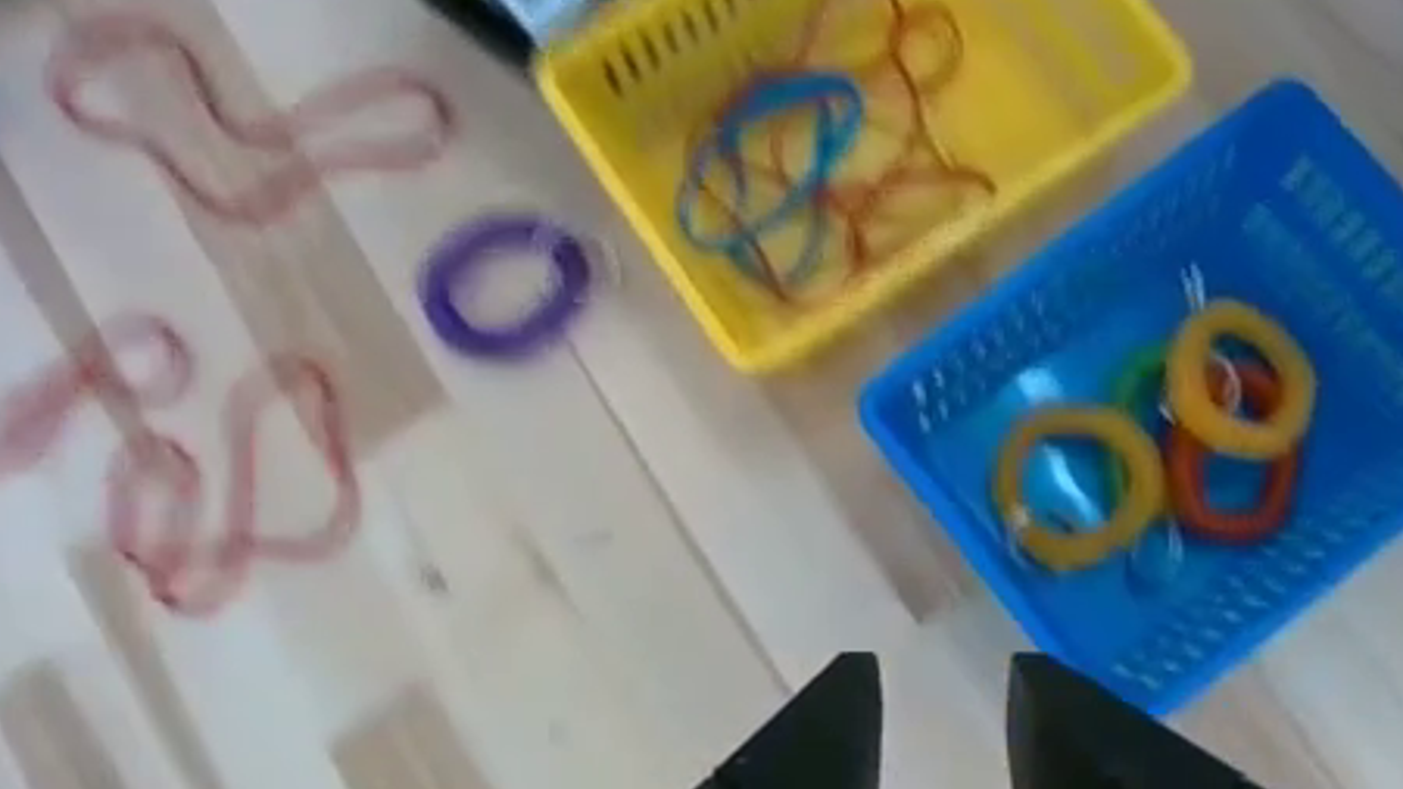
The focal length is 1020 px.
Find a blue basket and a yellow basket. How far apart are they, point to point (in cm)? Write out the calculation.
Blue basket: at (1267, 207), depth: about 30.3 cm
Yellow basket: at (1074, 67), depth: about 31.3 cm
Gap across the image: about 7.3 cm
Depth gap = 31.3 - 30.3 = 1.0 cm
Distance = sqrt(gap across the image^2 + depth gap^2) = sqrt(7.3^2 + 1.0^2) = 7.4 cm
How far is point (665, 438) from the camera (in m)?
0.328
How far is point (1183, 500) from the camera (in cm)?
29.6
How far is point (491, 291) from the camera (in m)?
0.338
